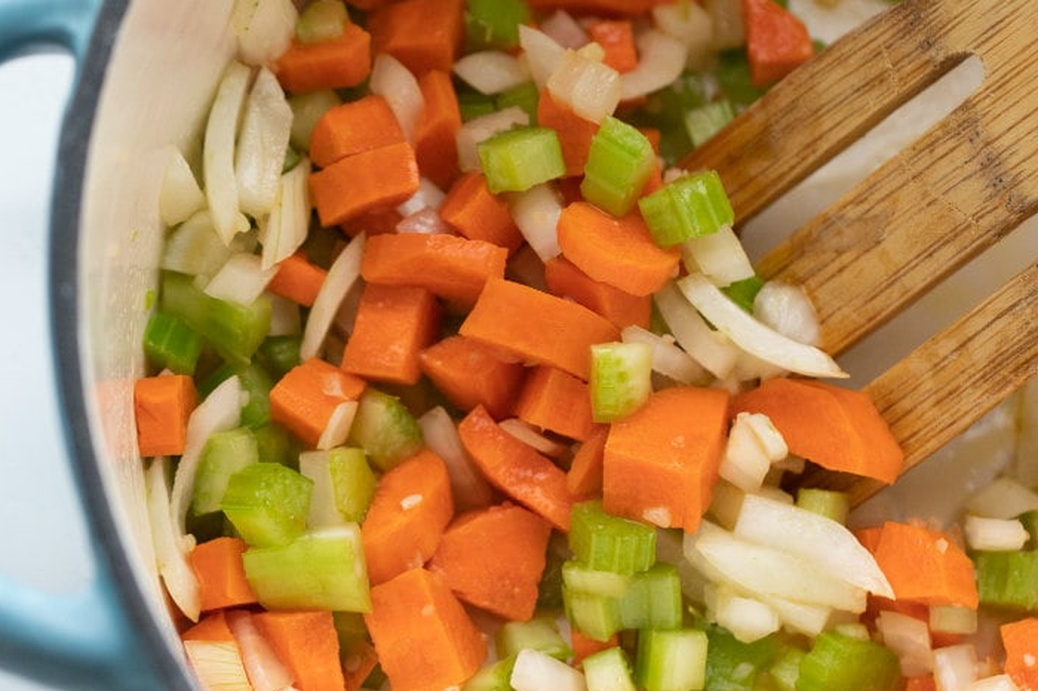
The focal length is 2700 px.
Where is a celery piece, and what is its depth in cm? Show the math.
Position in the image: (312, 573)
Opposite edges: (249, 576), (367, 570)
Size in the image = sqrt((367 - 249)^2 + (576 - 570)^2) = 118 px
Physical size ≈ 2.0 cm
Distance from the camera = focal length * physical size / size in the image = 2700 * 2.0 / 118 = 45.8 cm
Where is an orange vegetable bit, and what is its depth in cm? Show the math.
Position in the image: (826, 424)
Opposite edges: (745, 389), (903, 463)
Size in the image = sqrt((903 - 745)^2 + (463 - 389)^2) = 174 px
Physical size ≈ 3.0 cm
Distance from the camera = focal length * physical size / size in the image = 2700 * 3.0 / 174 = 46.6 cm
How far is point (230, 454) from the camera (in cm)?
45.7
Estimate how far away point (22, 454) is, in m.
0.47
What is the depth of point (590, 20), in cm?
49.6
